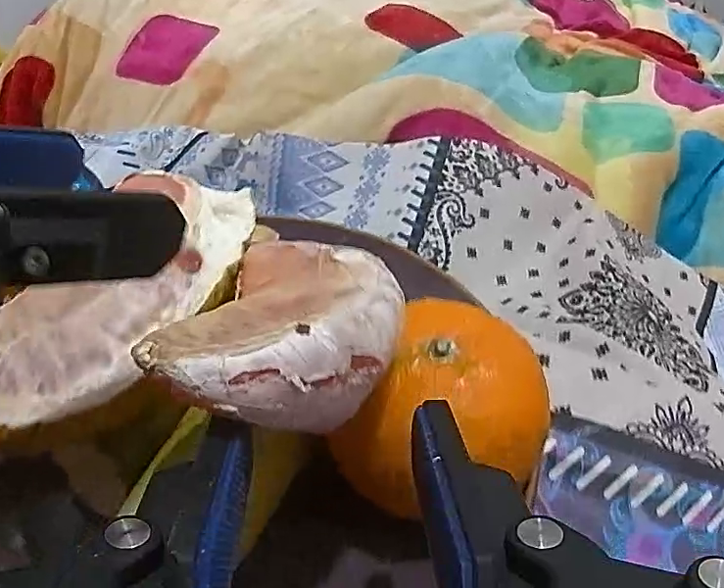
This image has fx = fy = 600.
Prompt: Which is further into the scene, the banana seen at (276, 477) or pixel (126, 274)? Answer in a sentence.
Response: Looking at the banana seen at (276, 477) and pixel (126, 274), the one further back is the banana seen at (276, 477).

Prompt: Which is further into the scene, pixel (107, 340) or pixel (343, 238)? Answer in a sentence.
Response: Looking at pixel (107, 340) and pixel (343, 238), the one further back is pixel (343, 238).

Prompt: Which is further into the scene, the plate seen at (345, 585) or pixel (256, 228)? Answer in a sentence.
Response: Looking at the plate seen at (345, 585) and pixel (256, 228), the one further back is pixel (256, 228).

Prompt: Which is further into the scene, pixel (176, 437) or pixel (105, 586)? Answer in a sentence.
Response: Looking at pixel (176, 437) and pixel (105, 586), the one further back is pixel (176, 437).

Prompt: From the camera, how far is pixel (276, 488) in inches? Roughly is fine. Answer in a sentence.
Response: The camera is separated from pixel (276, 488) by 6 in.

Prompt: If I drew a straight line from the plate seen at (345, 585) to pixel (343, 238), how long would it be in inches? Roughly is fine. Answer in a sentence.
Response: A string stretched from the plate seen at (345, 585) to pixel (343, 238) would measure 5 in.

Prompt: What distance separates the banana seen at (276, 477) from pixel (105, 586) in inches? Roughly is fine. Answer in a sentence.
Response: The banana seen at (276, 477) and pixel (105, 586) sit about 4 in from each other.

